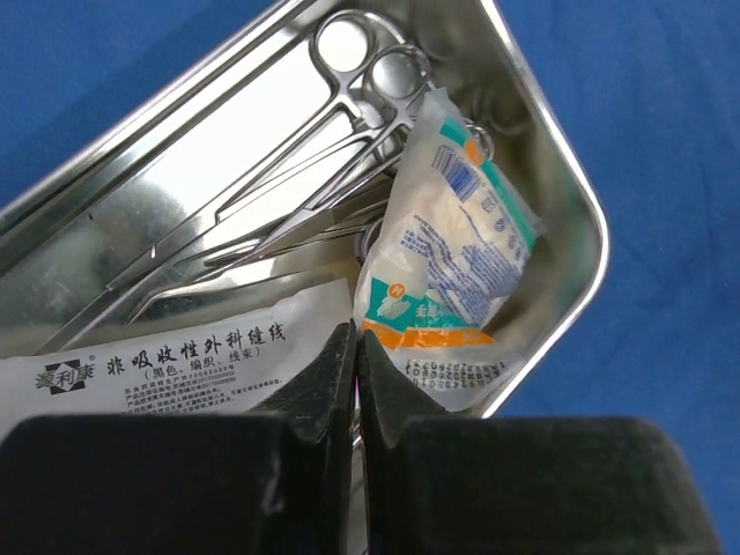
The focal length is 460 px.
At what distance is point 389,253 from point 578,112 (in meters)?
0.146

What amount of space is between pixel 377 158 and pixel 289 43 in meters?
0.055

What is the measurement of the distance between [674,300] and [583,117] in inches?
5.21

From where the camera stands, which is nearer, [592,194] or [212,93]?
[212,93]

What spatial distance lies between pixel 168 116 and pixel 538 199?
157mm

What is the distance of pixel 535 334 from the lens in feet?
0.624

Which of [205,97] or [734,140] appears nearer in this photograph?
[205,97]

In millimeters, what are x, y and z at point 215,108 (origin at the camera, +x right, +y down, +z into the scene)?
(-53, -62, 163)

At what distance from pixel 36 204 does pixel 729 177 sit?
36.0cm

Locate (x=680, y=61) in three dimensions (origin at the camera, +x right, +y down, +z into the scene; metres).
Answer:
(0.180, -0.123, 0.253)

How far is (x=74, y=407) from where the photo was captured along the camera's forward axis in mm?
143

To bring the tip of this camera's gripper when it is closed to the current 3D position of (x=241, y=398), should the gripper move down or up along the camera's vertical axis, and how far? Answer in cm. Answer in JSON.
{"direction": "down", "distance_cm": 2.4}

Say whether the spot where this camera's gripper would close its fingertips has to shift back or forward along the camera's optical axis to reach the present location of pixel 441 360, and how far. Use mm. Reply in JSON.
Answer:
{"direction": "forward", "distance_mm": 23}

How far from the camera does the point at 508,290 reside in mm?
185

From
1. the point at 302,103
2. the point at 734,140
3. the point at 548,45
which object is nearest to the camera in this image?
the point at 302,103

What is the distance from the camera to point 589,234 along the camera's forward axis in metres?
0.193

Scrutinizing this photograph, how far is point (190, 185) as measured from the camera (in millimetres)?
163

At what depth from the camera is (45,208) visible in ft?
0.479

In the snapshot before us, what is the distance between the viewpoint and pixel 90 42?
0.146m

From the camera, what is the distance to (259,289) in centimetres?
17.4

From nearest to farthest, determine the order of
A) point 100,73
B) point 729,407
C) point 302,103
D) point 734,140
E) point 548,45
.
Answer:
1. point 100,73
2. point 302,103
3. point 548,45
4. point 734,140
5. point 729,407

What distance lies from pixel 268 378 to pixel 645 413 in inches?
9.57

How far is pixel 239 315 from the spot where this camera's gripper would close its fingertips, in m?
0.044

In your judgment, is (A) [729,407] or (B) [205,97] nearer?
(B) [205,97]

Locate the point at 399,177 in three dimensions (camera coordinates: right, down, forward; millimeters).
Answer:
(14, -37, 165)

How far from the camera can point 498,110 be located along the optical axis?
186 millimetres

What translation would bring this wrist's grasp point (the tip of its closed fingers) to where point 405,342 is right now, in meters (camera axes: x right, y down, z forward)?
(0.018, 0.004, 0.017)
